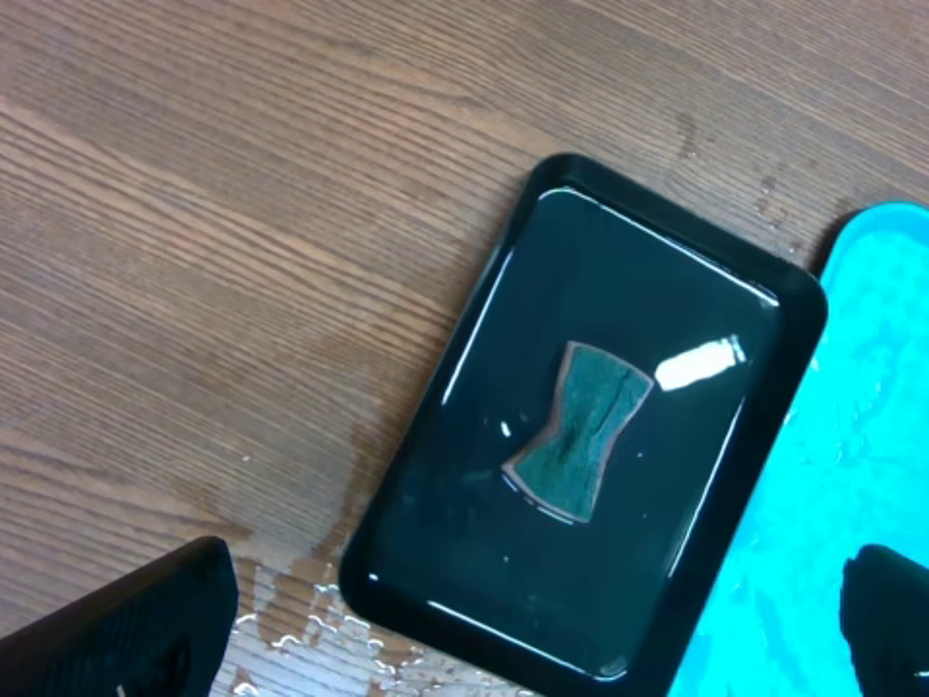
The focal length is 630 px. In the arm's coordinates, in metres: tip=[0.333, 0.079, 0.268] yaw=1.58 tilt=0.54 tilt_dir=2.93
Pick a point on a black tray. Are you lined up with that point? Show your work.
Black tray: pixel (480, 483)
Where the gripper would land: (476, 442)
Gap right in the image ≈ 0.003 m
Gap up in the image ≈ -0.024 m
Image right, in the arm's axes = (cos(yaw), sin(yaw)) = (cos(1.58), sin(1.58)) = (-0.009, 1.000)
Image up, in the arm's axes = (-sin(yaw), cos(yaw)) = (-1.000, -0.009)
Move = gap right × image right + gap up × image up = 0.003 × (-0.009, 1.000) + (-0.024) × (-1.000, -0.009) = (0.024, 0.003) m
Goal = tip + move = (0.333, 0.079) + (0.024, 0.003) = (0.357, 0.082) m
Length of the move = √(0.024² + 0.003²) = 0.024 m
Lined up (within 0.02 m)? 0.024 ≥ 0.02, so no
